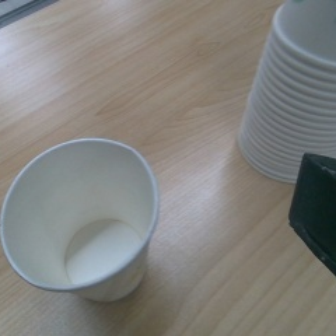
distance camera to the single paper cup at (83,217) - 8 in
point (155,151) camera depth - 10 in
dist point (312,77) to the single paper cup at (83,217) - 6 in
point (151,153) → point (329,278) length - 6 in
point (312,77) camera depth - 6 in
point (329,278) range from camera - 8 in
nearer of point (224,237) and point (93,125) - point (224,237)
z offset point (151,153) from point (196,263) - 2 in
